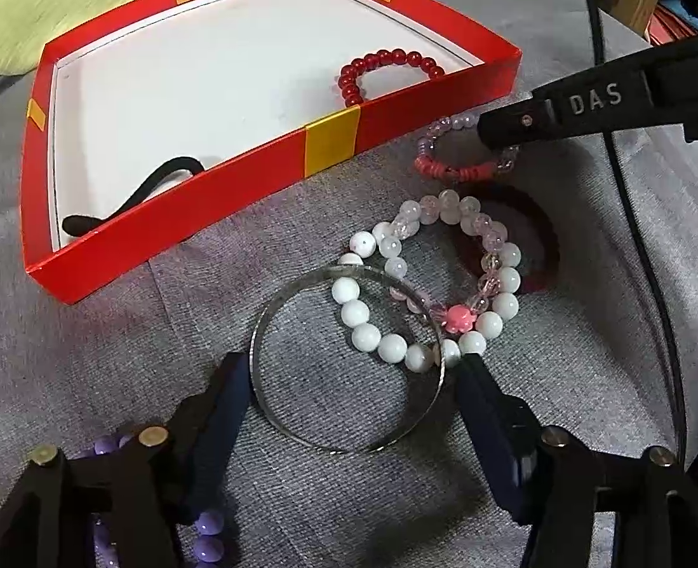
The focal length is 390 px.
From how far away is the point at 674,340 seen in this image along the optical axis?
132 millimetres

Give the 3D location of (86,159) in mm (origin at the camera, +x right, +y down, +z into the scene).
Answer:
(-146, -66, 172)

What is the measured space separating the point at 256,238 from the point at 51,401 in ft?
0.356

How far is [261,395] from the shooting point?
0.123 metres

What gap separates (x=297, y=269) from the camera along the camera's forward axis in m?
0.144

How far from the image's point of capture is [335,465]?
0.114 meters

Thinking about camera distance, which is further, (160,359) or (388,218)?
(388,218)

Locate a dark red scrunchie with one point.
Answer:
(540, 261)

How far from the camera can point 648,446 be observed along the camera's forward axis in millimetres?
113

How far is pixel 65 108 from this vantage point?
20.1 centimetres

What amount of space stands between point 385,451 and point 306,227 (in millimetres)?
89

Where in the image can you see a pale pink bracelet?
(467, 204)

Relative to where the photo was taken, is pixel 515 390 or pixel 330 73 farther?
pixel 330 73

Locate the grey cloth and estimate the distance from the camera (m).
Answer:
(33, 395), 0.114 m

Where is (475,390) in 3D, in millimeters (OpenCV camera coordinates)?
(34, 29, 98)

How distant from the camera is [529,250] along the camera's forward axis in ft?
0.494

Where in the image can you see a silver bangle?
(350, 450)

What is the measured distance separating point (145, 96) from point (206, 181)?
4.95 inches

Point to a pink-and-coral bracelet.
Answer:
(446,173)

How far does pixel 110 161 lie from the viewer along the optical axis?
171 millimetres

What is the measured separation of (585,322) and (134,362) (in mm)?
174

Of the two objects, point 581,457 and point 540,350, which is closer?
point 581,457

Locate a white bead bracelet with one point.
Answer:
(369,332)
